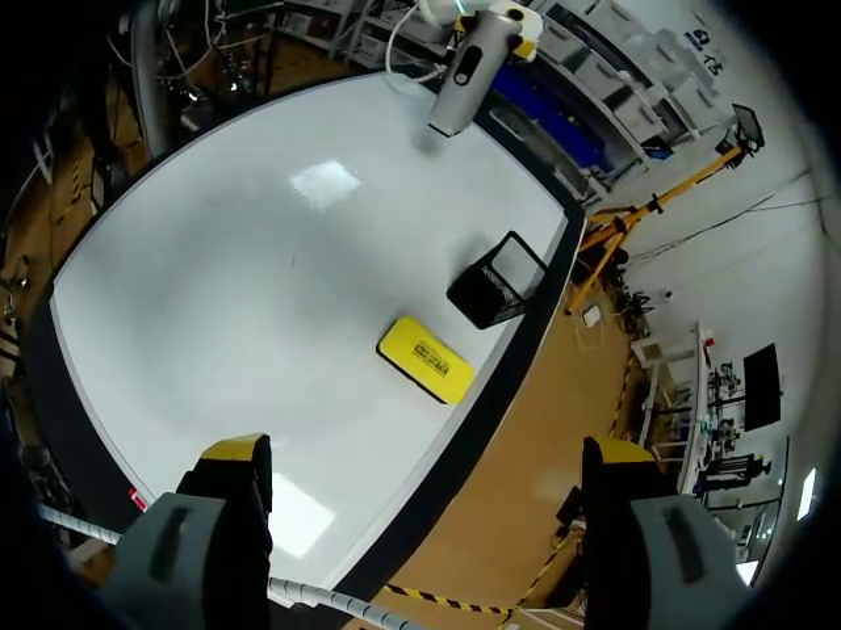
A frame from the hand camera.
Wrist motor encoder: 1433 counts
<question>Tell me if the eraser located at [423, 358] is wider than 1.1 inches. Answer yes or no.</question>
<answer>Yes.</answer>
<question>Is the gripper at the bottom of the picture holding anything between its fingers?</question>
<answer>No, its fingers are open and there is nothing gripped between them.</answer>
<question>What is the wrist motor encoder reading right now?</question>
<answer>The wrist motor encoder reads 1433 counts.</answer>
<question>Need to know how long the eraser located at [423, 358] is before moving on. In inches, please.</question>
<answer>around 4.4 inches</answer>
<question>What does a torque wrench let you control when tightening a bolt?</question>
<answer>How much turning force is applied</answer>
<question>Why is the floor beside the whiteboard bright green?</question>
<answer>It isn't green; it's orange-brown.</answer>
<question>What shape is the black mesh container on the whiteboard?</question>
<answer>Box-like, with squared sides</answer>
